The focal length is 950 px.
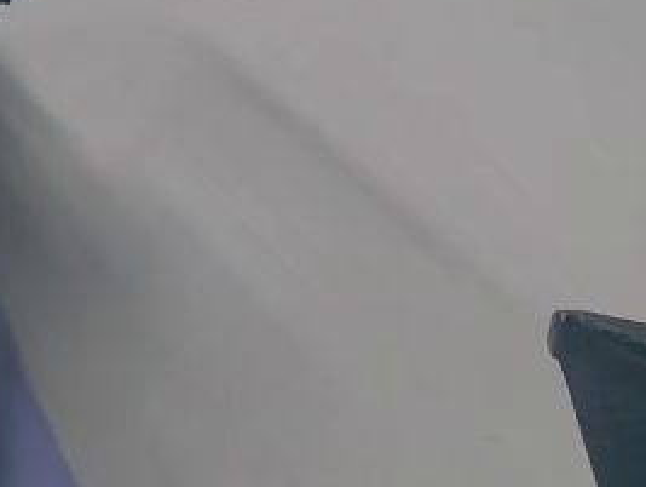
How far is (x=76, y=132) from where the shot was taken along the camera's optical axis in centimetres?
23.1

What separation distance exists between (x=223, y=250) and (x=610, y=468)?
0.12 metres

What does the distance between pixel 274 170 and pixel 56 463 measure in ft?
0.30

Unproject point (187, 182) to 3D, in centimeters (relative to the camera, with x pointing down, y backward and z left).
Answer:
(-1.4, -22.2, 3.2)

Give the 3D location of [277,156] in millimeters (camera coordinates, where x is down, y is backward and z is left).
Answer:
(-21, -231, 12)

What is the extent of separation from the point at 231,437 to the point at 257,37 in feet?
0.42

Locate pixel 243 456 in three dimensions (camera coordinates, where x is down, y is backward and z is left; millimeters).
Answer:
(38, -171, 15)

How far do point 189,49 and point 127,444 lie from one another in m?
0.12

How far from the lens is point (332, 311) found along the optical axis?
0.20m

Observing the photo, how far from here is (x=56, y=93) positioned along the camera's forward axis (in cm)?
24.0

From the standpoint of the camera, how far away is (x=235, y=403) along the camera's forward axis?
0.18 m

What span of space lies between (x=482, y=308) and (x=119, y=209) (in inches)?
3.24

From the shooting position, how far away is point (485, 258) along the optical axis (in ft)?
0.70

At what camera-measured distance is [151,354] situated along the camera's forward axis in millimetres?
186

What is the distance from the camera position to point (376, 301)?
0.661 feet

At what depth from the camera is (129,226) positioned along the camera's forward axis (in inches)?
8.29

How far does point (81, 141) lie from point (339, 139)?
6.4cm

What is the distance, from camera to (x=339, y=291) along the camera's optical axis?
0.665ft
